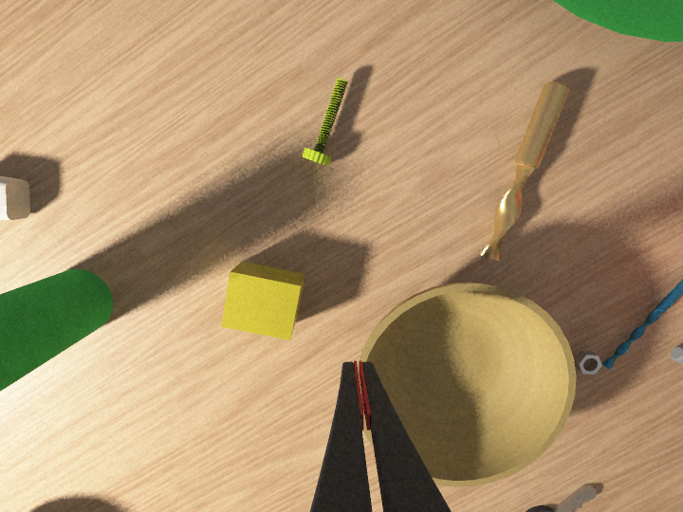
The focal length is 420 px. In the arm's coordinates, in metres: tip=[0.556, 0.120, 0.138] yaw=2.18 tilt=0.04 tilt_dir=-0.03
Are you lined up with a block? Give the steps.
Block: pixel (263, 300)
Spot straight below the gripper: (354, 320)
Gap right in the picture ≈ -0.039 m
Gap up in the picture ≈ 0.016 m
Picture right, in the arm's axes = (cos(yaw), sin(yaw)) = (cos(2.18), sin(2.18)) = (-0.572, 0.820)
Picture up, in the arm's axes = (-sin(yaw), cos(yaw)) = (-0.820, -0.572)
Move = gap right · picture right + gap up · picture up = -0.039 · (-0.572, 0.820) + 0.016 · (-0.820, -0.572) = (0.009, -0.041) m
New position = tip + move = (0.556, 0.120) + (0.009, -0.041) = (0.565, 0.079) m
Length of the move = √(0.009² + (-0.041)²) = 0.042 m
Lined up (within 0.02 m)? 0.042 ≥ 0.02, so no
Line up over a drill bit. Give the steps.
Drill bit: pixel (527, 161)
Spot straight below the gripper: (354, 320)
Gap right in the picture ≈ 0.070 m
Gap up in the picture ≈ 0.074 m
Picture right, in the arm's axes = (cos(yaw), sin(yaw)) = (cos(2.18), sin(2.18)) = (-0.572, 0.820)
Picture up, in the arm's axes = (-sin(yaw), cos(yaw)) = (-0.820, -0.572)
Move = gap right · picture right + gap up · picture up = 0.070 · (-0.572, 0.820) + 0.074 · (-0.820, -0.572) = (-0.101, 0.015) m
New position = tip + move = (0.556, 0.120) + (-0.101, 0.015) = (0.455, 0.135) m
Length of the move = √((-0.101)² + 0.015²) = 0.102 m
Lined up already (within 0.02 m)? 0.102 ≥ 0.02, so no
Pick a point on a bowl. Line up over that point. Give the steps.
Bowl: pixel (473, 379)
Spot straight below the gripper: (354, 320)
Gap right in the picture ≈ 0.057 m
Gap up in the picture ≈ -0.027 m
Picture right, in the arm's axes = (cos(yaw), sin(yaw)) = (cos(2.18), sin(2.18)) = (-0.572, 0.820)
Picture up, in the arm's axes = (-sin(yaw), cos(yaw)) = (-0.820, -0.572)
Move = gap right · picture right + gap up · picture up = 0.057 · (-0.572, 0.820) + (-0.027) · (-0.820, -0.572) = (-0.010, 0.062) m
New position = tip + move = (0.556, 0.120) + (-0.010, 0.062) = (0.546, 0.182) m
Length of the move = √((-0.010)² + 0.062²) = 0.063 m
Lined up already (within 0.02 m)? 0.063 ≥ 0.02, so no
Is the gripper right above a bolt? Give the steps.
Bolt: pixel (327, 125)
Spot straight below the gripper: (354, 320)
Gap right in the picture ≈ -0.013 m
Gap up in the picture ≈ 0.087 m
Picture right, in the arm's axes = (cos(yaw), sin(yaw)) = (cos(2.18), sin(2.18)) = (-0.572, 0.820)
Picture up, in the arm's axes = (-sin(yaw), cos(yaw)) = (-0.820, -0.572)
Move = gap right · picture right + gap up · picture up = -0.013 · (-0.572, 0.820) + 0.087 · (-0.820, -0.572) = (-0.064, -0.060) m
New position = tip + move = (0.556, 0.120) + (-0.064, -0.060) = (0.492, 0.060) m
Length of the move = √((-0.064)² + (-0.060)²) = 0.088 m
Lined up (within 0.02 m)? 0.088 ≥ 0.02, so no
